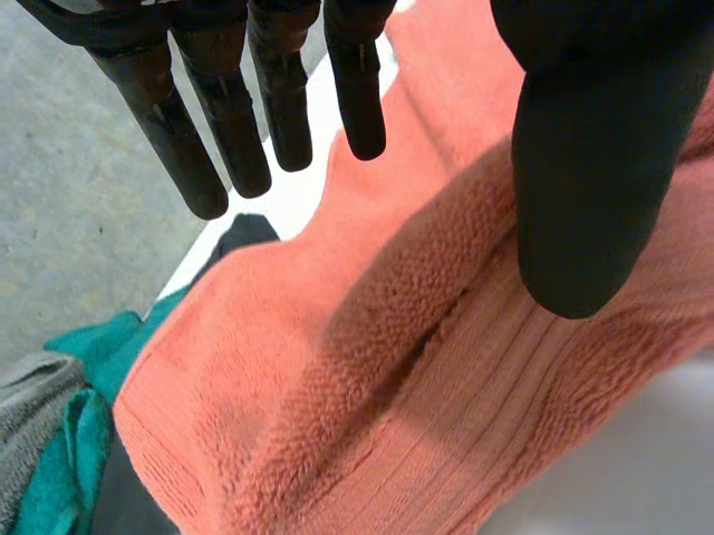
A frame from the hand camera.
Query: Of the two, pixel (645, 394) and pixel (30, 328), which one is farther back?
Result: pixel (30, 328)
